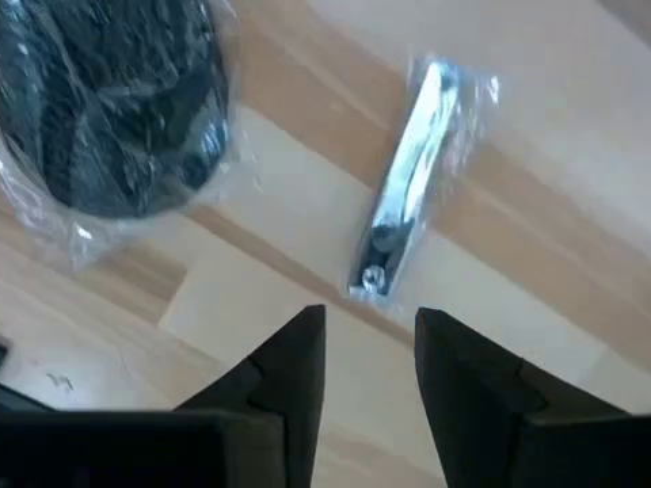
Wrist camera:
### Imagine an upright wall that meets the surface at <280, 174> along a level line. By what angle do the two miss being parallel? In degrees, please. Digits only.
90

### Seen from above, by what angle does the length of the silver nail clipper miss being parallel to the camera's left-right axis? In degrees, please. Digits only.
74

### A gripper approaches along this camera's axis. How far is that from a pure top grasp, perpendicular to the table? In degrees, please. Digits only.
17

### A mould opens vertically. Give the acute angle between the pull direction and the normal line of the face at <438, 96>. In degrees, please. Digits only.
18

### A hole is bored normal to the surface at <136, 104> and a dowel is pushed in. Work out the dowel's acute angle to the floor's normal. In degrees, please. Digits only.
6

